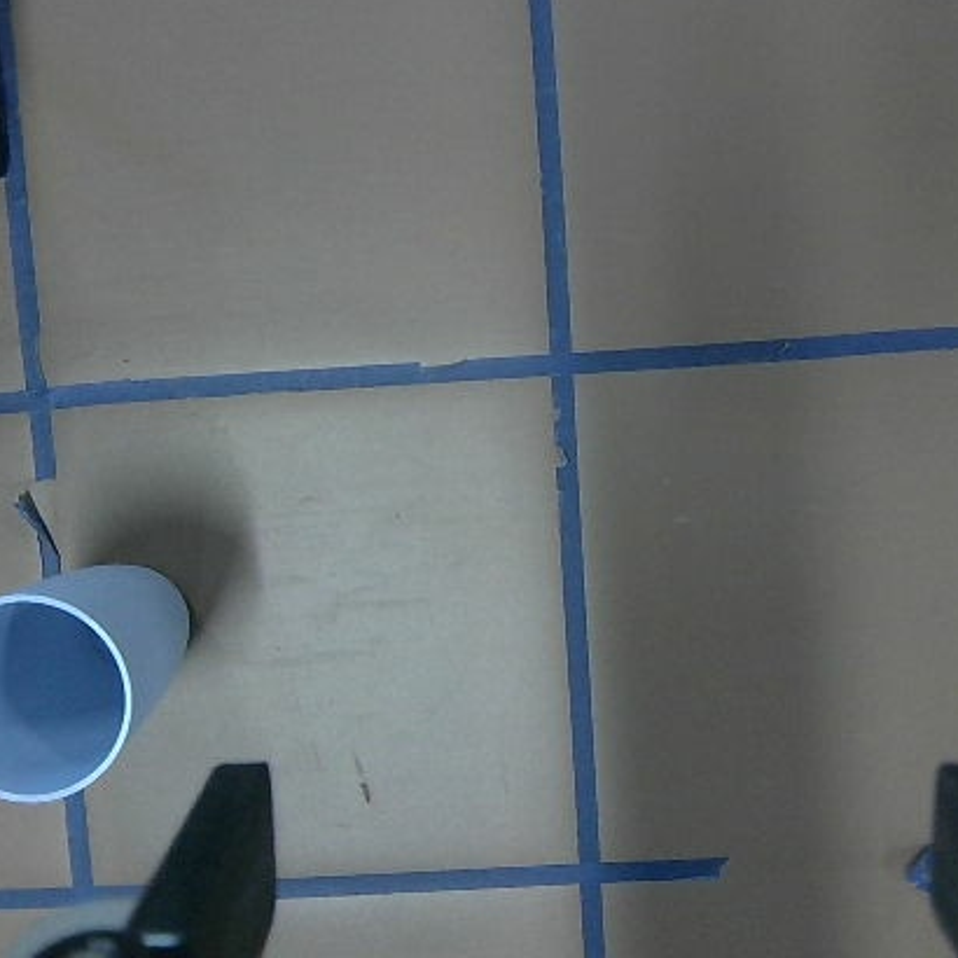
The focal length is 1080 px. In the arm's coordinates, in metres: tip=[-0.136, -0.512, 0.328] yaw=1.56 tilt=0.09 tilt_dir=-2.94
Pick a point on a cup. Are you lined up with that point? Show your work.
Cup: pixel (40, 683)
Going straight down, the gripper lands at: (559, 507)
Offset right in the picture ≈ -0.225 m
Offset up in the picture ≈ -0.067 m
Picture right, in the arm's axes = (cos(yaw), sin(yaw)) = (cos(1.56), sin(1.56)) = (0.011, 1.000)
Picture up, in the arm's axes = (-sin(yaw), cos(yaw)) = (-1.000, 0.011)
Move = offset right * picture right + offset up * picture up = -0.225 * (0.011, 1.000) + (-0.067) * (-1.000, 0.011) = (0.065, -0.226) m
Goal = tip + move = (-0.136, -0.512) + (0.065, -0.226) = (-0.071, -0.738) m
Length of the move = sqrt(0.065^2 + (-0.226)^2) = 0.235 m
Lined up (within 0.02 m)? 0.235 >= 0.02, so no
